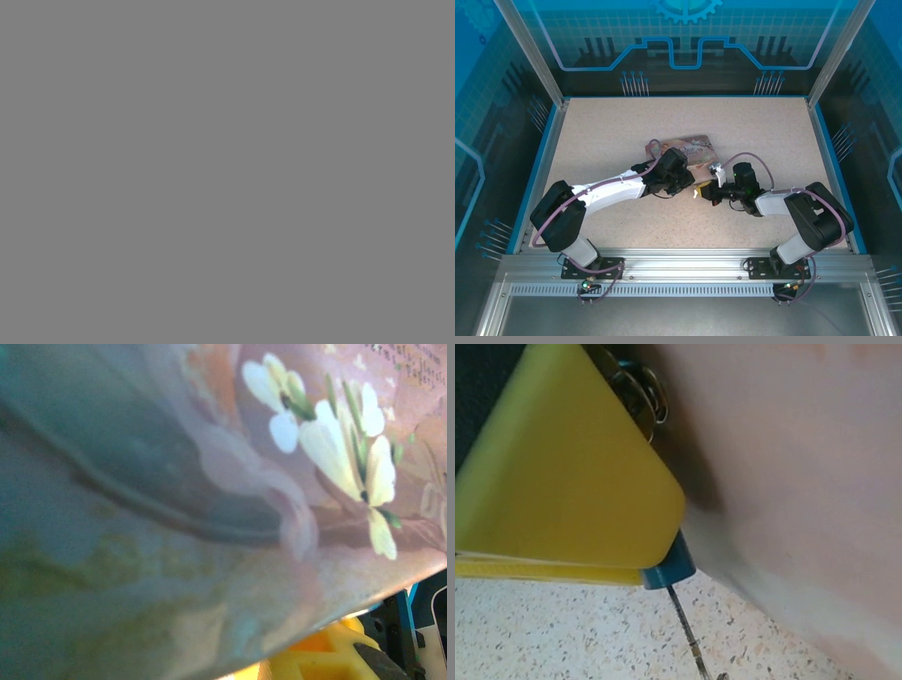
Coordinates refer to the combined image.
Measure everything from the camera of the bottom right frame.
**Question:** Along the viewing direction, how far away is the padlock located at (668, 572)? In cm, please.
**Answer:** Approximately 8.8 centimeters

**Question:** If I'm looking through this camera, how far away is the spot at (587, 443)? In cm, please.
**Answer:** Approximately 6.7 centimeters

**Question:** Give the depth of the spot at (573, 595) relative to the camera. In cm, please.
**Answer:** Approximately 26.4 centimeters

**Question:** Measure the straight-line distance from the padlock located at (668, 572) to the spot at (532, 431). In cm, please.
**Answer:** Approximately 3.9 centimeters

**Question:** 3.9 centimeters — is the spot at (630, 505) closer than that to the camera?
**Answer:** No

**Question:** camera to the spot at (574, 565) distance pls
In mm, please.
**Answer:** Approximately 75 millimeters

